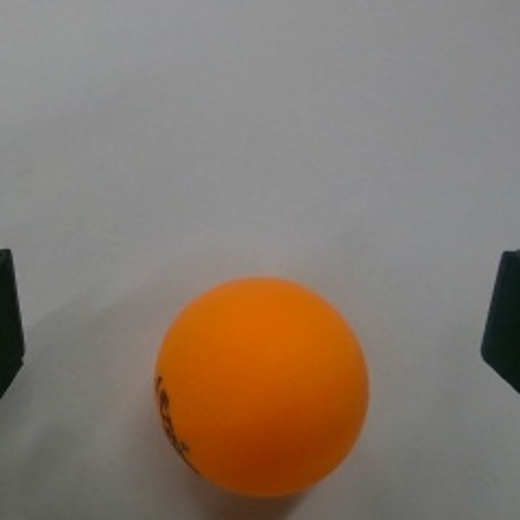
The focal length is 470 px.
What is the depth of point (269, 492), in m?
0.082
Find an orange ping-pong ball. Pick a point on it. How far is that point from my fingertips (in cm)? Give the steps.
Where the fingertips would meet: pixel (243, 268), depth ≈ 11.2 cm
Orange ping-pong ball: pixel (261, 386), depth ≈ 7.7 cm
Ahead = object depth − fingertip depth = 7.7 − 11.2 = -3.5 cm
Right of the fingertips ≈ 0.0 cm
Down from the fingertips ≈ 1.9 cm
Total distance = √(ahead² + right² + down²) = √((-3.5)² + 0.0² + 1.9²) = 4.0 cm
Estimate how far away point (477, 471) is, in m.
0.108
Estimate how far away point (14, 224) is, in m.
0.122
